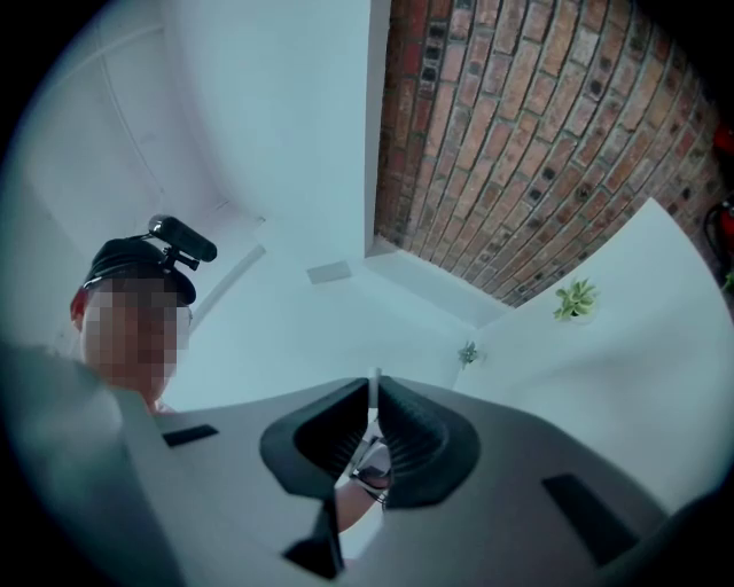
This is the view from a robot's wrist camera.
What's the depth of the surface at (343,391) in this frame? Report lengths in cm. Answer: 8.9 cm
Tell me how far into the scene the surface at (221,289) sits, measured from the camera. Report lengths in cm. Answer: 89.3 cm
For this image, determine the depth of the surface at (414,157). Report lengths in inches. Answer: 19.2 in
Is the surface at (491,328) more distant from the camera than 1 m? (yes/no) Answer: No
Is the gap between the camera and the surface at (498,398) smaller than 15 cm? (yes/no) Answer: No
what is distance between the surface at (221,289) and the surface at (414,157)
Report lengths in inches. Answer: 49.1 in
